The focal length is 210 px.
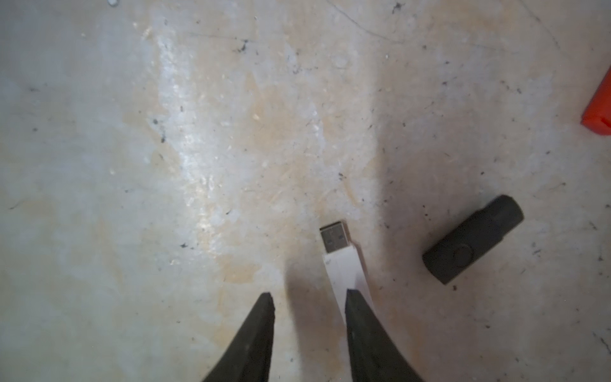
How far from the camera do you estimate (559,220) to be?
0.122m

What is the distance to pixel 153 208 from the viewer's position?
0.342 feet

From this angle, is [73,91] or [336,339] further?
[336,339]

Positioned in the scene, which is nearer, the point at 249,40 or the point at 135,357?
the point at 249,40

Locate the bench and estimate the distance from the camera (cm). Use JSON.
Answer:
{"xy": [165, 166], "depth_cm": 10.1}

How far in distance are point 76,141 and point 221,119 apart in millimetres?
66

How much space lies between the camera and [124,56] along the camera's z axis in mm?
93

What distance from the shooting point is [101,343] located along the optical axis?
0.114 meters

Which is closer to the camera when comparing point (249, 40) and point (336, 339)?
point (249, 40)

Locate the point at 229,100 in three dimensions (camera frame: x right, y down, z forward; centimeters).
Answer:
(-3.6, -3.8, 9.9)

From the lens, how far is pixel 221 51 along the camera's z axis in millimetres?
95

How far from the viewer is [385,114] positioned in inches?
4.14

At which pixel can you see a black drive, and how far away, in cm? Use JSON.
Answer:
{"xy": [472, 237], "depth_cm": 11.0}

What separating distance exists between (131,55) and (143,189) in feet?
0.182

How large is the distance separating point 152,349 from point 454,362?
0.584ft

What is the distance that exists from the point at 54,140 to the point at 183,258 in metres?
0.075

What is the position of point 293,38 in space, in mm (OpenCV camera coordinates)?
(-6, -63, 97)

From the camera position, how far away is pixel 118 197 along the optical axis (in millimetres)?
102

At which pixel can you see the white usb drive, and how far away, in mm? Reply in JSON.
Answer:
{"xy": [343, 268], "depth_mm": 111}

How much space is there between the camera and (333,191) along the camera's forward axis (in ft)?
0.360
